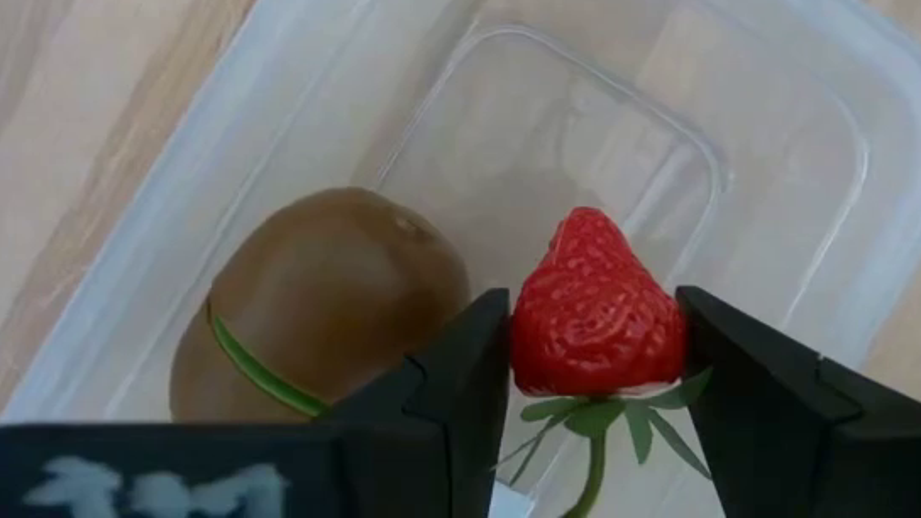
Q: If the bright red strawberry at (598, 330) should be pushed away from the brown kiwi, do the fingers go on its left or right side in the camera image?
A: left
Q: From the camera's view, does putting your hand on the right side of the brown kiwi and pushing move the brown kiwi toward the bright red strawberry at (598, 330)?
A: no
